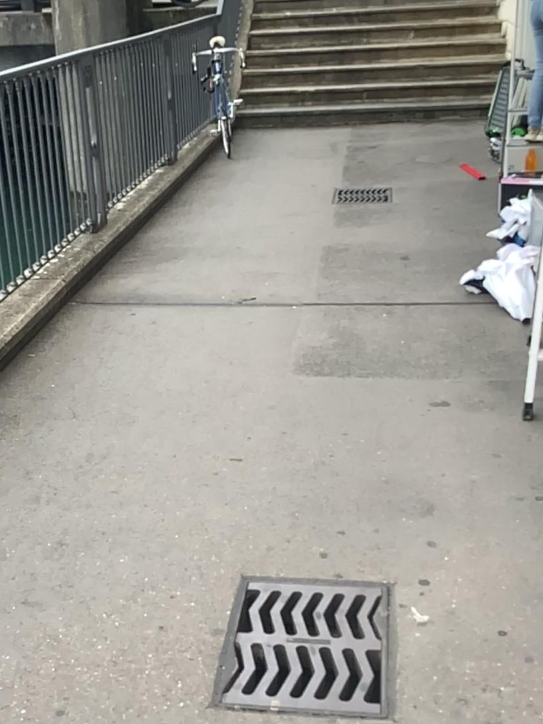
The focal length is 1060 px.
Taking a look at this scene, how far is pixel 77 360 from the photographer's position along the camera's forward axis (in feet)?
14.6

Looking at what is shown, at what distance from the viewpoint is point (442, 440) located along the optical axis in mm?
3626

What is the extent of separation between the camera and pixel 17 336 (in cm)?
476

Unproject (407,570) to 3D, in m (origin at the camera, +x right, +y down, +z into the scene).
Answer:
(0.37, 0.56, 2.87)

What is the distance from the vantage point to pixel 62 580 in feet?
9.28

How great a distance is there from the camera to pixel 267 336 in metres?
4.67

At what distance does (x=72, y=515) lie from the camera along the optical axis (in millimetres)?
3167

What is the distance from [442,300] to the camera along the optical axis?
16.6ft

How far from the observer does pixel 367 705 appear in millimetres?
2353

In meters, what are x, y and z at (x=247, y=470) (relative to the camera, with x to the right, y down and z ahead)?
(-0.08, 0.35, 3.45)

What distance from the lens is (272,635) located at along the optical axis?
2607 millimetres
